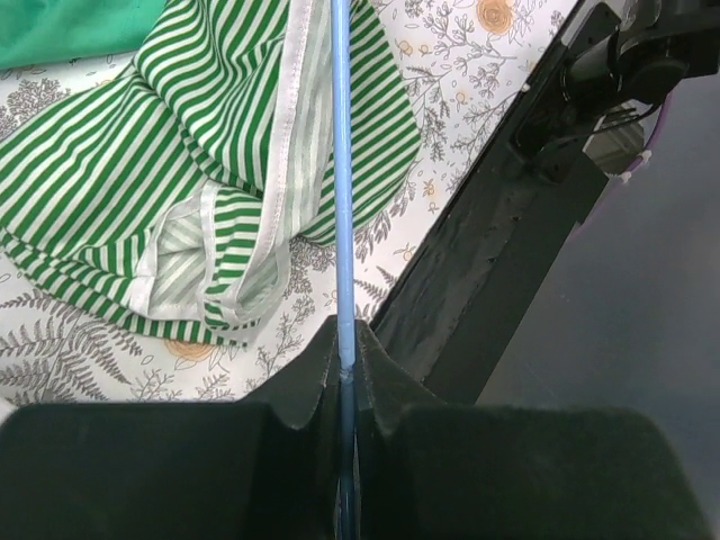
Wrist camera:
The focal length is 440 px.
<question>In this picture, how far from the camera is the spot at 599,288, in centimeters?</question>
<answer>It's about 44.7 centimeters away.</answer>
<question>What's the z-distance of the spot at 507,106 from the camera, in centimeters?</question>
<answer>Maybe 41.7 centimeters.</answer>
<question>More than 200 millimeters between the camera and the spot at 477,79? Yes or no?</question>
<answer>Yes</answer>
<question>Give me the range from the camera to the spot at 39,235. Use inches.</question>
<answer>Looks like 12.0 inches.</answer>
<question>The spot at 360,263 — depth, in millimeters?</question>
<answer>377 millimeters.</answer>
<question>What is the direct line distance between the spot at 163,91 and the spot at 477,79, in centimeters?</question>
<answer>~27.6 centimeters</answer>
